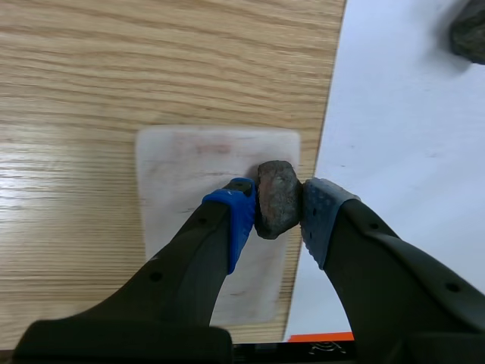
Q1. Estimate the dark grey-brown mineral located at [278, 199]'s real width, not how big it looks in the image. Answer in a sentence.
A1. My estimate is 2.1 cm.

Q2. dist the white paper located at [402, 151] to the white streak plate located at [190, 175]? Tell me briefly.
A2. About 9.3 cm apart.

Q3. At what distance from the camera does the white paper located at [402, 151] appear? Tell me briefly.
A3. Around 13.1 cm.

